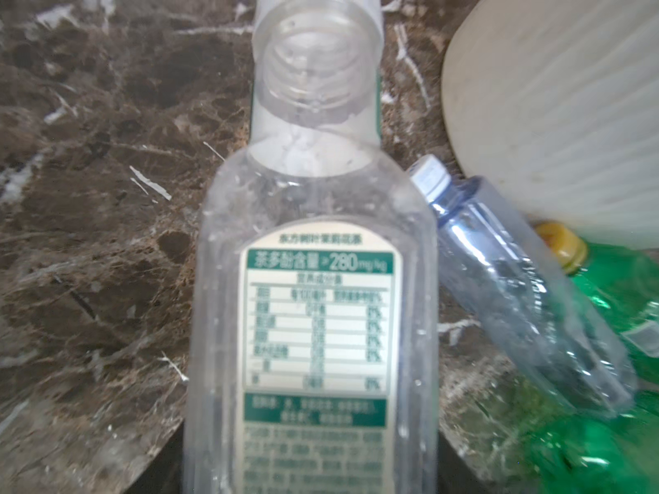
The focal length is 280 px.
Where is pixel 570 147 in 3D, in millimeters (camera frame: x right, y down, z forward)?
(130, -50, 163)

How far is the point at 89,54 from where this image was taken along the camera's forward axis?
5.61 inches

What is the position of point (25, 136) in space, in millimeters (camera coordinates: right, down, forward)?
(-154, -52, 126)

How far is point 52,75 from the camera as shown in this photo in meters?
0.13

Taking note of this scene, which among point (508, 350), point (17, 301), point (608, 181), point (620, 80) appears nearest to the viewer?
point (17, 301)

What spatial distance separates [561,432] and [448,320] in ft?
0.29

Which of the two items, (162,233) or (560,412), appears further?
(560,412)

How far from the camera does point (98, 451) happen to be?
119mm

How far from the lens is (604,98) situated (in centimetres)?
14.3

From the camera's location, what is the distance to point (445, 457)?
67mm

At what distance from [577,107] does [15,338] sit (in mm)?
292

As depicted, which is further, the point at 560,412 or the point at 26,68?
the point at 560,412

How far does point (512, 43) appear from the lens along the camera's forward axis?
0.566 ft

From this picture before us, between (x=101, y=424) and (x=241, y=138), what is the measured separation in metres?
0.16

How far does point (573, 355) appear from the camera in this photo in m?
0.17

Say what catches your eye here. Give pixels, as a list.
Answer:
- clear square plastic bottle (314, 325)

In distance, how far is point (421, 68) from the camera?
229 millimetres

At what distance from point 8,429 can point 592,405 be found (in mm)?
300
